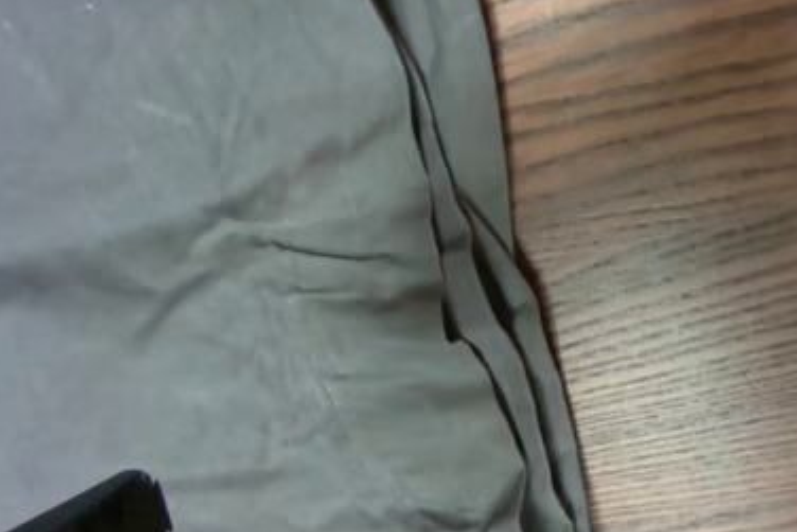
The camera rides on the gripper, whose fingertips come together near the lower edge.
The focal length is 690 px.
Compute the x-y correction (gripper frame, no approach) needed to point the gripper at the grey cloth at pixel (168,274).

It's 9.8 centimeters left and 2.1 centimeters down in the gripper's frame.

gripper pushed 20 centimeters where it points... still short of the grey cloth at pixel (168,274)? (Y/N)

N

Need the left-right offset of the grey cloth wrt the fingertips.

Roughly 9.8 centimeters left for the grey cloth.

